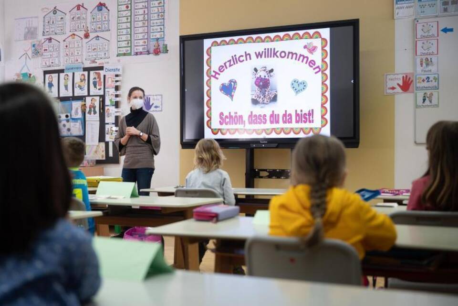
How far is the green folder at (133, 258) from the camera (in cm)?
96.1
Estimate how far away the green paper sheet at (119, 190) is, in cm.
293.6
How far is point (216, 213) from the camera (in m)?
1.83
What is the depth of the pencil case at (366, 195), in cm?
196.0
